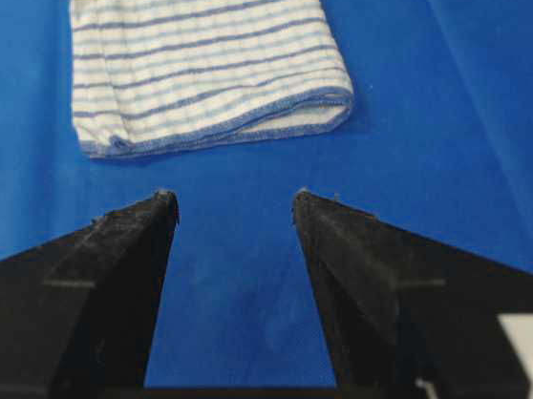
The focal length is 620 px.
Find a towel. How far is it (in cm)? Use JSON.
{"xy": [209, 60], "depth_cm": 43.4}
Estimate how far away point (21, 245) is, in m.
0.353
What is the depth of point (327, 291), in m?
0.129
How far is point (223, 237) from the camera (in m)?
0.359
